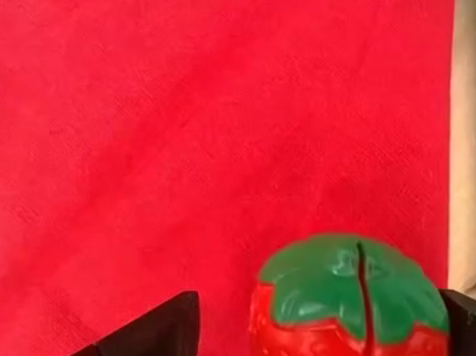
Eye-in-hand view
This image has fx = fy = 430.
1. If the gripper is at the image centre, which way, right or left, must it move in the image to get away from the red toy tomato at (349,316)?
Left.
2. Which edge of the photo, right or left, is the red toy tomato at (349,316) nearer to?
Right.
